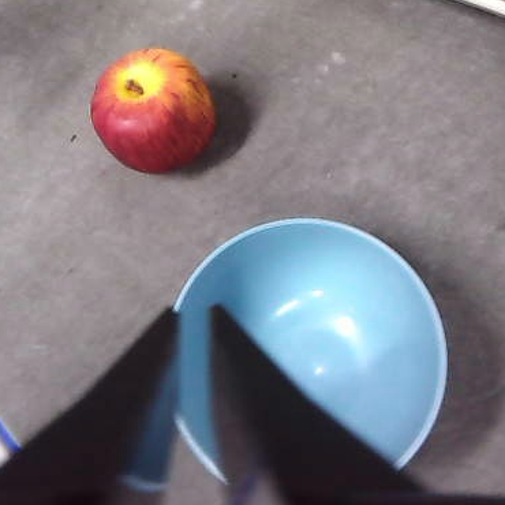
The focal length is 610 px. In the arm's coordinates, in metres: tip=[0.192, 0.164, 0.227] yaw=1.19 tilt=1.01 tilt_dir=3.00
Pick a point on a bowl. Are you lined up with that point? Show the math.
Bowl: pixel (332, 330)
Going straight down, the gripper lands at: (347, 481)
Offset right in the picture ≈ 0.003 m
Offset up in the picture ≈ 0.068 m
Picture right, in the arm's axes = (cos(yaw), sin(yaw)) = (cos(1.19), sin(1.19)) = (0.372, 0.928)
Picture up, in the arm's axes = (-sin(yaw), cos(yaw)) = (-0.928, 0.372)
Move = offset right × picture right + offset up × picture up = 0.003 × (0.372, 0.928) + 0.068 × (-0.928, 0.372) = (-0.062, 0.028) m
Goal = tip + move = (0.192, 0.164) + (-0.062, 0.028) = (0.130, 0.192) m
Distance to move = √((-0.062)² + 0.028²) = 0.068 m
Lined up (within 0.02 m)? 0.068 ≥ 0.02, so no
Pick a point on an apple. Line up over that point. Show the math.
Apple: pixel (154, 109)
Going straight down, the gripper lands at: (347, 481)
Offset right in the picture ≈ -0.073 m
Offset up in the picture ≈ 0.184 m
Picture right, in the arm's axes = (cos(yaw), sin(yaw)) = (cos(1.19), sin(1.19)) = (0.372, 0.928)
Picture up, in the arm's axes = (-sin(yaw), cos(yaw)) = (-0.928, 0.372)
Move = offset right × picture right + offset up × picture up = -0.073 × (0.372, 0.928) + 0.184 × (-0.928, 0.372) = (-0.198, 0.001) m
Goal = tip + move = (0.192, 0.164) + (-0.198, 0.001) = (-0.006, 0.165) m
Distance to move = √((-0.198)² + 0.001²) = 0.198 m
Lined up before the move (within 0.02 m)? 0.198 ≥ 0.02, so no
